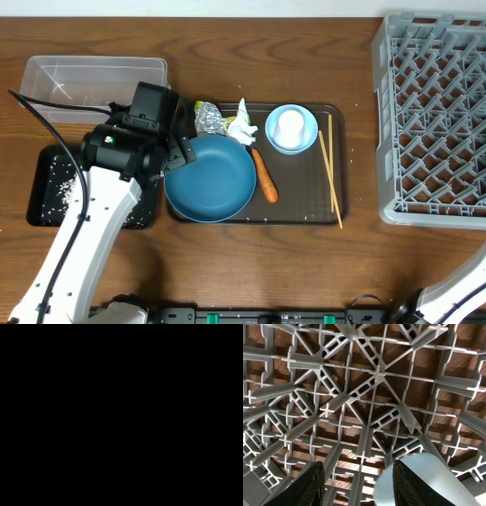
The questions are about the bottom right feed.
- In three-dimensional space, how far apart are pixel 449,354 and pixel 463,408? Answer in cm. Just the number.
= 6.7
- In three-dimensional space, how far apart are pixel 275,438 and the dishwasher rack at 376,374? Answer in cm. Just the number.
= 18.4
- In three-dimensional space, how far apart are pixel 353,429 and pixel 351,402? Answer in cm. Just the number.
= 4.3
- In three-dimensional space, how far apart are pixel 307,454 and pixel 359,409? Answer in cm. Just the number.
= 11.5
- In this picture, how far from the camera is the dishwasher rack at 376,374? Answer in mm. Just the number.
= 201
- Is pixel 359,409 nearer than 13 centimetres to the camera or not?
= No.
